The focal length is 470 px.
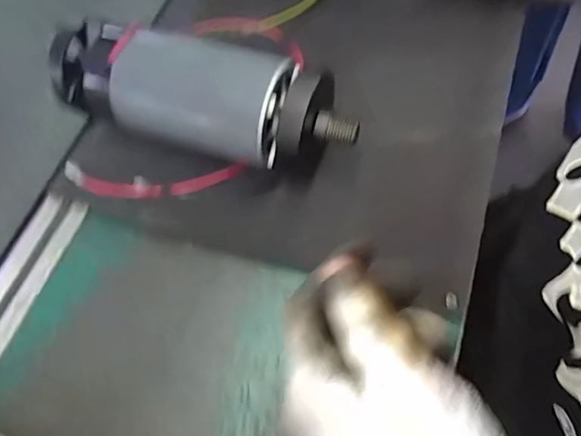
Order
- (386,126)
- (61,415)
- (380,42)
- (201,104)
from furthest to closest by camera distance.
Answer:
(380,42), (386,126), (201,104), (61,415)

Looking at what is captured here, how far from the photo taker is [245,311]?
1.101ft

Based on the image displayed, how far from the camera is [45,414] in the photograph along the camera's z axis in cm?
30.8

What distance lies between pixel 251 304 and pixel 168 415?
0.090 metres

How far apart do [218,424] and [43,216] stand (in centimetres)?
22.2

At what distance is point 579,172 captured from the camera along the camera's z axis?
0.276 metres

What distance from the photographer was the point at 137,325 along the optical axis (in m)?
0.337

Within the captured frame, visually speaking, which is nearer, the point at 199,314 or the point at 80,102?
the point at 199,314

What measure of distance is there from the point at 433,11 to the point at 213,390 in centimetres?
37.8

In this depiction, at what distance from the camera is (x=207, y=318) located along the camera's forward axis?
33.8 centimetres

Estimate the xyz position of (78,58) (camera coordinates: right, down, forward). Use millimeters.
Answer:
(-169, -127, 377)

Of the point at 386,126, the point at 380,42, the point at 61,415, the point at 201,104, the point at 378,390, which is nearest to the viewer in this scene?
the point at 378,390

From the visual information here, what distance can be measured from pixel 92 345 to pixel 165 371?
0.055 meters

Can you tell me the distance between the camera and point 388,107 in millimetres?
422

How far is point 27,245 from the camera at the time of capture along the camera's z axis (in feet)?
1.241

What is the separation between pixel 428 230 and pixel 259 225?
129 millimetres

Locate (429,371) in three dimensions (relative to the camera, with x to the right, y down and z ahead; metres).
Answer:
(0.052, 0.058, 0.178)

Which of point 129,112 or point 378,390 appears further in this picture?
point 129,112

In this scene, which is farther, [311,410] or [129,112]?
[129,112]

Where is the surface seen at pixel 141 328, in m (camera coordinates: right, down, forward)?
(-0.106, 0.079, 0.336)

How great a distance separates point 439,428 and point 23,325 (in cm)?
29.8

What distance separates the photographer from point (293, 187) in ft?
1.206

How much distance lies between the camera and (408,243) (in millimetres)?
349
